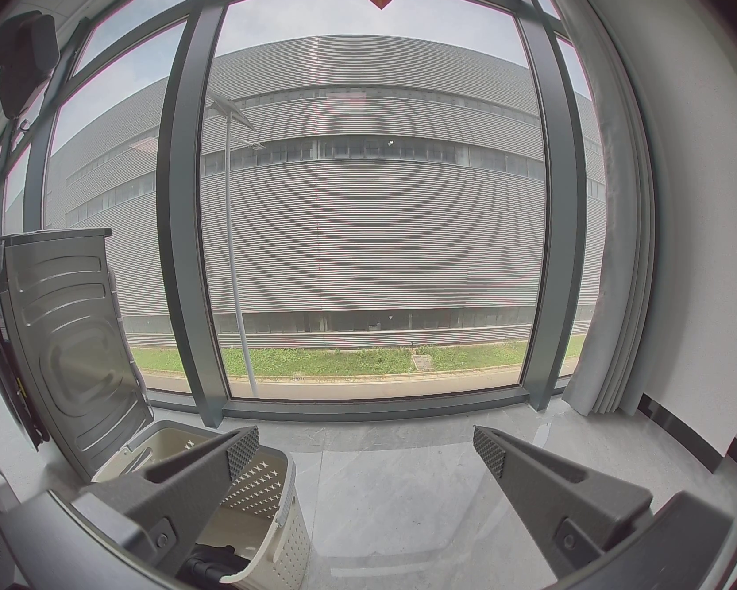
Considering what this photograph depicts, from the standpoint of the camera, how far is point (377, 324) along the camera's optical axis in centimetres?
89.0

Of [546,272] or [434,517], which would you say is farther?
[546,272]

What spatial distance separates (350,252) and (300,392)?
0.637 meters

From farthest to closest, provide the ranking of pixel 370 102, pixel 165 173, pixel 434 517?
pixel 370 102, pixel 165 173, pixel 434 517

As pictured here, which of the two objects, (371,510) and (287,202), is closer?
(371,510)

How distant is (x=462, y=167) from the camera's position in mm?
780

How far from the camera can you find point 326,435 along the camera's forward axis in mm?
807

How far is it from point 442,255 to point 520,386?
802 mm

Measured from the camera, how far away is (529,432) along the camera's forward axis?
743 millimetres

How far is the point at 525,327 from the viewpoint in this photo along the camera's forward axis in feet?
3.122

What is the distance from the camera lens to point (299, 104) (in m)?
0.677

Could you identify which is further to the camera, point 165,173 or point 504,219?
point 504,219

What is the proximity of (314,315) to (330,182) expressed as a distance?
0.491m

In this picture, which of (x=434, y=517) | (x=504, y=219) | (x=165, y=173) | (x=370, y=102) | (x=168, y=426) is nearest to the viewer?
(x=168, y=426)

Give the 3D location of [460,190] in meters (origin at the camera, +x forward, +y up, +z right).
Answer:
(0.800, 0.395, 0.344)

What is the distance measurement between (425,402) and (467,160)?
101.4 centimetres

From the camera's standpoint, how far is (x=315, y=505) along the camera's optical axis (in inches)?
19.83

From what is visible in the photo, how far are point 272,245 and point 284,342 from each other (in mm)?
384

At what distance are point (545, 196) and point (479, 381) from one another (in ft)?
2.927

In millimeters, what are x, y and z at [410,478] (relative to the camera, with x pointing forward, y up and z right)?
(607, -592, 141)

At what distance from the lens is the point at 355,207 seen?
78.7 cm

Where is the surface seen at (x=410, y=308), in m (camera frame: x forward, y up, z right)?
(0.887, -0.052, 0.165)

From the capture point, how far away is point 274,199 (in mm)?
755
